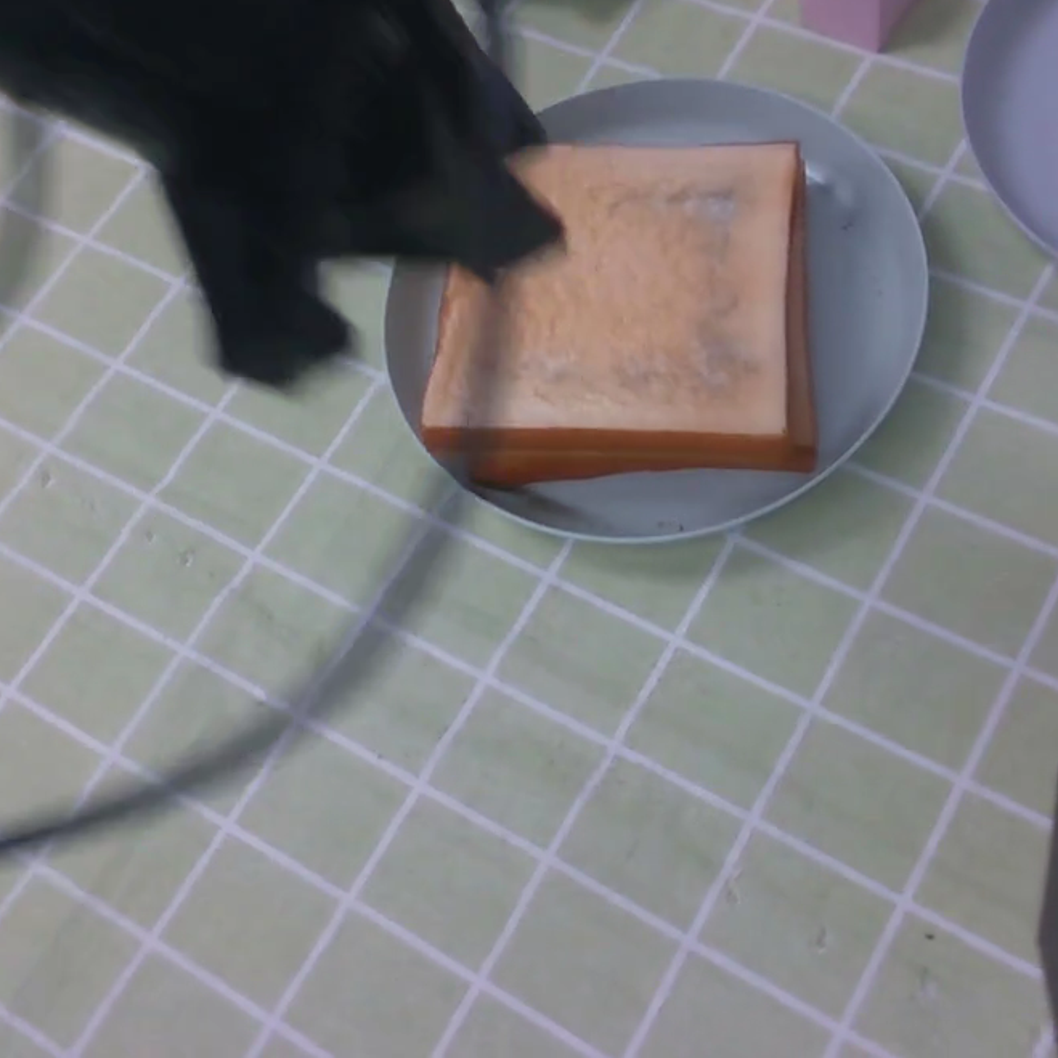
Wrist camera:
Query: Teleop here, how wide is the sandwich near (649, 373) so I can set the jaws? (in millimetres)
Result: My estimate is 119 millimetres.
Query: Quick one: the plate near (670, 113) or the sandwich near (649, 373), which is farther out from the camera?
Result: It's the plate.
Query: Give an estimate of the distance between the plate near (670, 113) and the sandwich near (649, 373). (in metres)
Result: Approximately 0.134 metres.
